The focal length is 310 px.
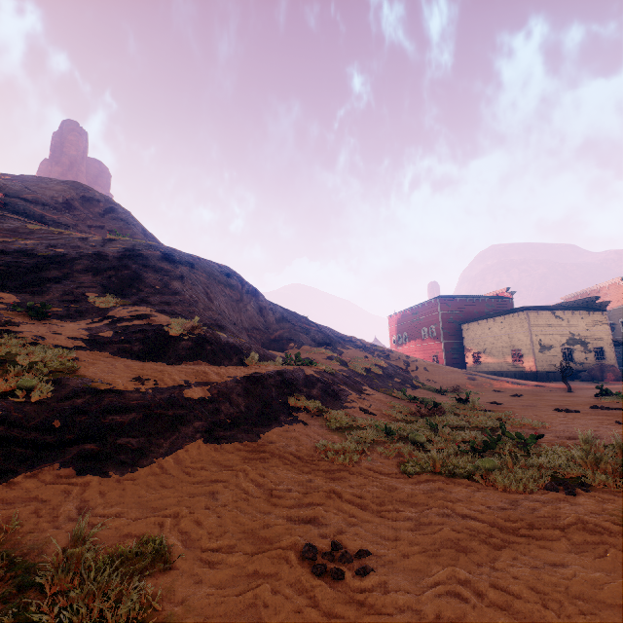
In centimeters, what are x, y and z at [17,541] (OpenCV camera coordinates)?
(-267, 209, 283)

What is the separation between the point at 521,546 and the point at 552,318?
36903 mm

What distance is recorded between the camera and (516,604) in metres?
2.22

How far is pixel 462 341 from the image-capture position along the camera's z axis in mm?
42406

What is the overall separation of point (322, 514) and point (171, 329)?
775cm

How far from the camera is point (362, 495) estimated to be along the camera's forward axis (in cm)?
411

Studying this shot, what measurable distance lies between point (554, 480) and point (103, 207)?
3758cm

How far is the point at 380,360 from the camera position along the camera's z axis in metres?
21.8

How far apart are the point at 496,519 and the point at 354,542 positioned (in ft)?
5.53

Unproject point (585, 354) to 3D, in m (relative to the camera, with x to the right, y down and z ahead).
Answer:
(28.05, 4.43, 31.89)

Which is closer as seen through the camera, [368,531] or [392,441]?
[368,531]

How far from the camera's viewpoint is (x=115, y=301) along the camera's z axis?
11594mm

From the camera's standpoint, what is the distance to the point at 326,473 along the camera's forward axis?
492 centimetres

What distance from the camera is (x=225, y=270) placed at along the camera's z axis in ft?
78.0

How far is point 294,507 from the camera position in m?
3.76

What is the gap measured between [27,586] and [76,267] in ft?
44.0

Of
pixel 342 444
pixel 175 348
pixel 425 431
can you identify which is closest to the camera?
pixel 342 444

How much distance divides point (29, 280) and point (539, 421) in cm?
1691

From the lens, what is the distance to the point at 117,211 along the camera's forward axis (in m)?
32.4

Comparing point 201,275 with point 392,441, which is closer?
point 392,441

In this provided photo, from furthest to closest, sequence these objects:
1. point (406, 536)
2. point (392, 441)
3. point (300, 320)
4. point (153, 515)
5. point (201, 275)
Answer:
point (300, 320) → point (201, 275) → point (392, 441) → point (153, 515) → point (406, 536)

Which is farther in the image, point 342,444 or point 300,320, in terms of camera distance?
point 300,320

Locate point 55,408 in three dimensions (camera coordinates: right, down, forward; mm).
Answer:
(-3852, 1460, 4695)
